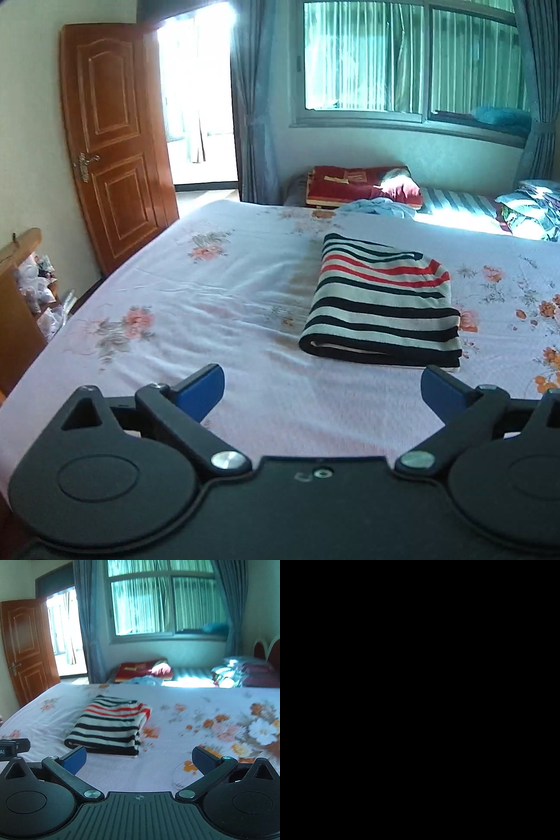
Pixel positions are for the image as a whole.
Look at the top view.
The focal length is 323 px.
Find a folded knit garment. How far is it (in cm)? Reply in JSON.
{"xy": [381, 308], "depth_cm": 44.6}
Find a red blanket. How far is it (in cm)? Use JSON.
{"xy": [358, 185], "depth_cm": 170.4}
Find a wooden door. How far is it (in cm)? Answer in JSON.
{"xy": [116, 142], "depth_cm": 172.9}
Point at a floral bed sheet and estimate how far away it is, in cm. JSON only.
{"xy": [203, 302], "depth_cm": 51.3}
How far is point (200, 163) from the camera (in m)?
3.446
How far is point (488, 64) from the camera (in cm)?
161.7
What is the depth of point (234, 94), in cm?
174.7
